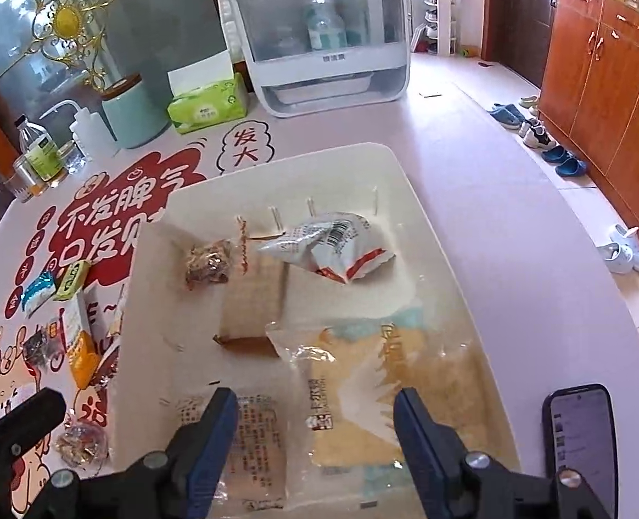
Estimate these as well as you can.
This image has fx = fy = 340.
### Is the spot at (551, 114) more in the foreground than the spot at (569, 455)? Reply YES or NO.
NO

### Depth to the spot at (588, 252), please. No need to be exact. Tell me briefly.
The spot at (588, 252) sits about 302 mm away.

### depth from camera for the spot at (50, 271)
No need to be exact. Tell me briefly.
409 mm from the camera.

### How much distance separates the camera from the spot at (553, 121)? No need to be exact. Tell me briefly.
Close to 1551 mm.

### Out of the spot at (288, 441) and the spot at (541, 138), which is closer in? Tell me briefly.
The spot at (288, 441) is closer.

